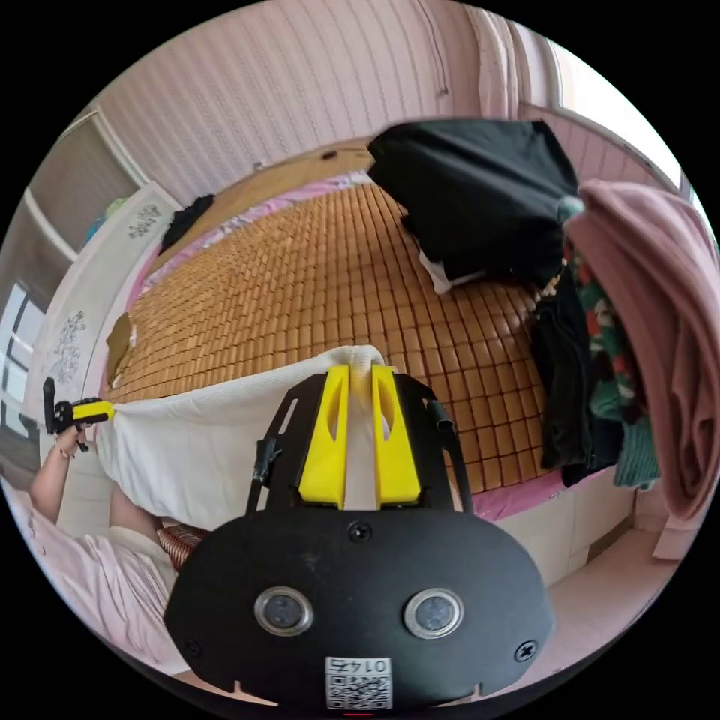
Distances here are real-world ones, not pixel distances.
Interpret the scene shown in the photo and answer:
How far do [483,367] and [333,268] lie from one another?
0.359 metres

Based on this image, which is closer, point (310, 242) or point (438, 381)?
point (438, 381)

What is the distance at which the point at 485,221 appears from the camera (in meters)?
0.209

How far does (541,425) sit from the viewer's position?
0.232m

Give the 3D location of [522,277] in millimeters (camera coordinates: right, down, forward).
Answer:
(308, -171, 308)

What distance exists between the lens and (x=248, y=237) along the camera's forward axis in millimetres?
609

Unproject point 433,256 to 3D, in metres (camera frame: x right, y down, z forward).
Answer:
(0.114, -0.174, 0.292)

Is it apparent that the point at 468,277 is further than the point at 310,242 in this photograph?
No

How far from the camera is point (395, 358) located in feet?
1.054

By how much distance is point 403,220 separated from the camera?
42.7 centimetres

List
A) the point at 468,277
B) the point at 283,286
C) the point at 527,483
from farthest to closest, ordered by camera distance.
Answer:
the point at 283,286 → the point at 468,277 → the point at 527,483

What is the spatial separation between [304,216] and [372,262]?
0.375 meters

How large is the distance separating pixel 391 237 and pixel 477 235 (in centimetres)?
25.4

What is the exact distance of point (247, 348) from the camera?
39.6 centimetres

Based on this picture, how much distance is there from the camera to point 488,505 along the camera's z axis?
22.3 centimetres

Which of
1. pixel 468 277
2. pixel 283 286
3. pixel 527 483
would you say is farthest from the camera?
pixel 283 286

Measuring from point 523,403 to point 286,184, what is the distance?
4.110 ft

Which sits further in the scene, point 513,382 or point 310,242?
point 310,242

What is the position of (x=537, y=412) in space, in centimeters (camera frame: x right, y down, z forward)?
(26.0, 6.5, 24.0)

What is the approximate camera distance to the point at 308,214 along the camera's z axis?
0.567m

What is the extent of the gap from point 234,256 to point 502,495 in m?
0.904

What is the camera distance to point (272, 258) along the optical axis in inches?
19.92

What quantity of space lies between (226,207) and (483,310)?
1460 millimetres
